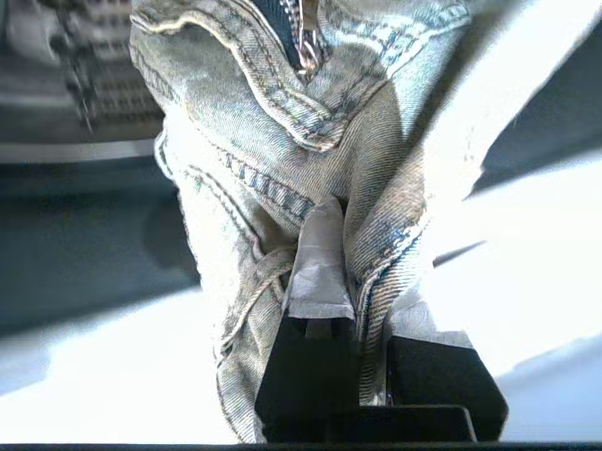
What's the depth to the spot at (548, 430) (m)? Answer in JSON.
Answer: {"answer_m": 0.445}
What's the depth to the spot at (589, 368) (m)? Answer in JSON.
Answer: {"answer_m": 0.506}
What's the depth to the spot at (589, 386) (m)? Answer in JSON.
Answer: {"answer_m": 0.479}
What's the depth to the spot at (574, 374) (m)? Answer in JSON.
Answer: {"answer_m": 0.511}
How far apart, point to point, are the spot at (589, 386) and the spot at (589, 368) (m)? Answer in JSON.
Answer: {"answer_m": 0.035}
